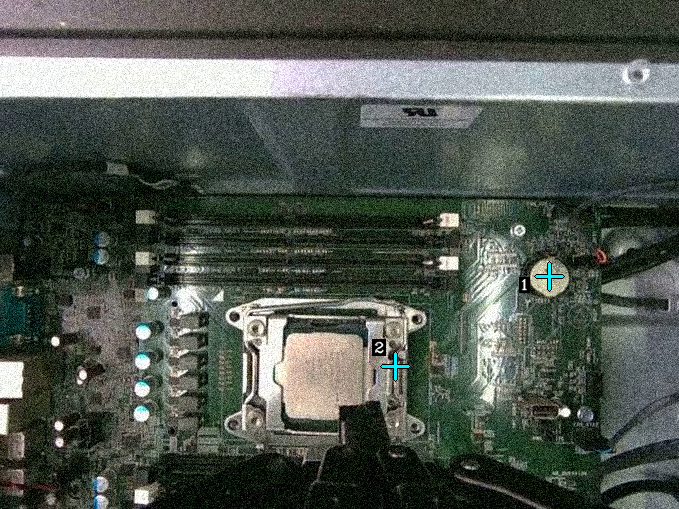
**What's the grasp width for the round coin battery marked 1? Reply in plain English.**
In reality, the round coin battery marked 1 is 24 millimetres wide.

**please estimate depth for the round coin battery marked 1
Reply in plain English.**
From the viewpoint of this photo, the round coin battery marked 1 is 212 millimetres away.

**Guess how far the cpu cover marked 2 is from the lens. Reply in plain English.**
From the viewpoint of this photo, the cpu cover marked 2 is 211 millimetres away.

